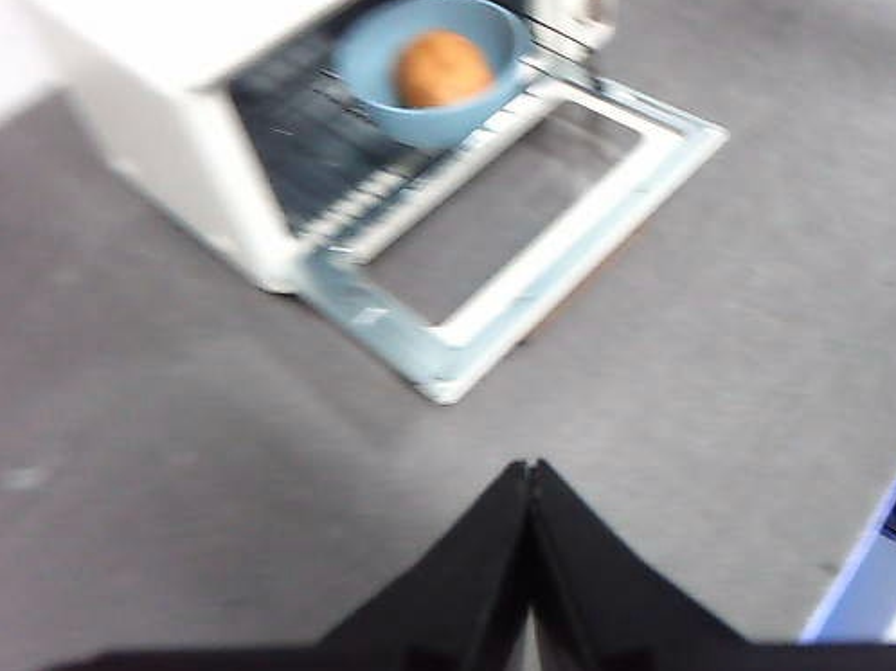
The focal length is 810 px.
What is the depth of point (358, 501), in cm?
49.2
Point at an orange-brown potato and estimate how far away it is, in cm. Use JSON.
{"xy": [439, 71], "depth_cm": 55.7}
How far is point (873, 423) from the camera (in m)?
0.497
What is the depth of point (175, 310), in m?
0.584
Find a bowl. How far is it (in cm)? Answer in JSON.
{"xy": [367, 47], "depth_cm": 56.0}
